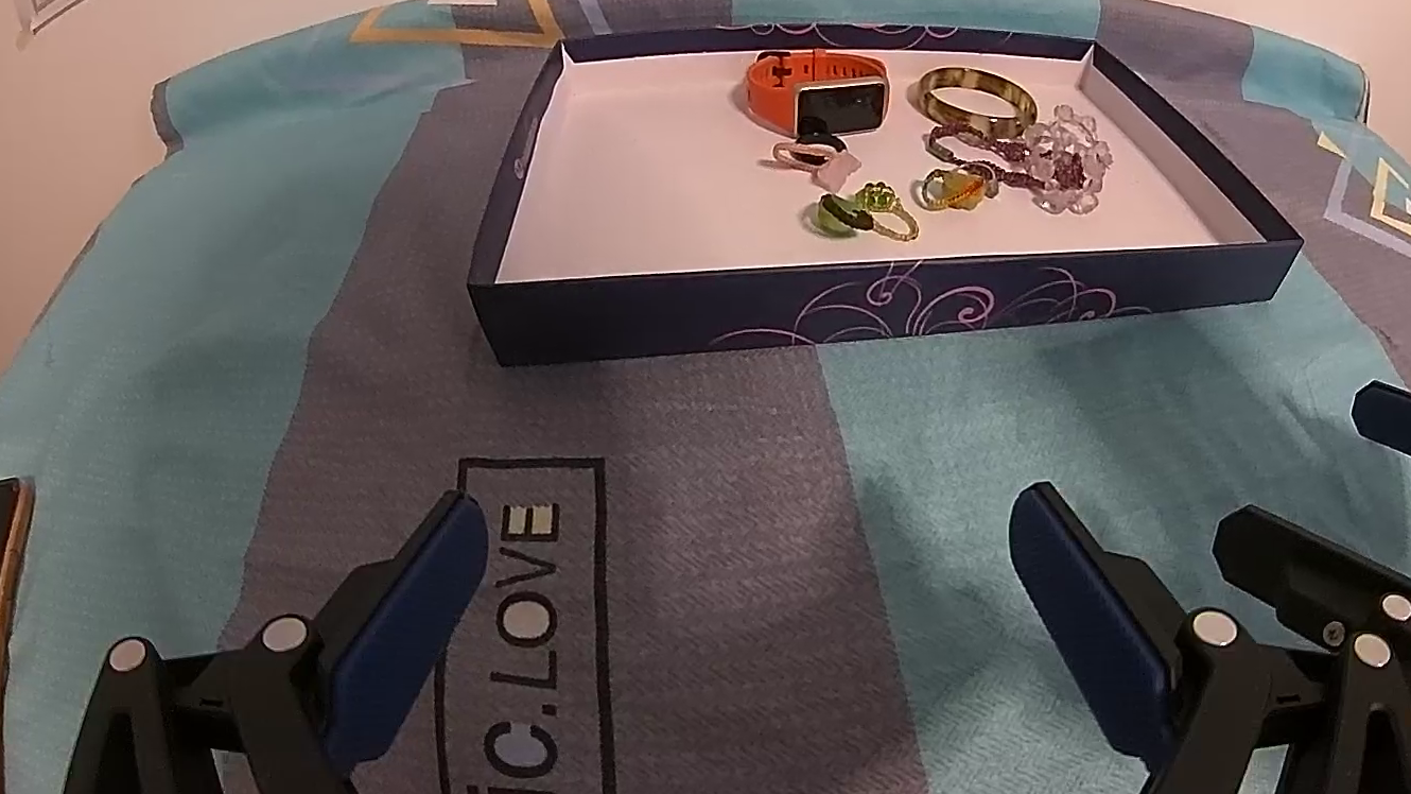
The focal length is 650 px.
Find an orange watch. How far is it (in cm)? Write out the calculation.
Pixel: (798, 90)
Endpoints: (747, 96), (889, 89)
Size in the image = sqrt((889 - 747)^2 + (96 - 89)^2) = 142 px
Physical size: about 6.2 cm
Distance from the camera = focal length * physical size / size in the image = 650 * 6.2 / 142 = 28.4 cm
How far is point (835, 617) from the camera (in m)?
0.135
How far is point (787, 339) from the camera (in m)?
0.189
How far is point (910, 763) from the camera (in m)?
0.108
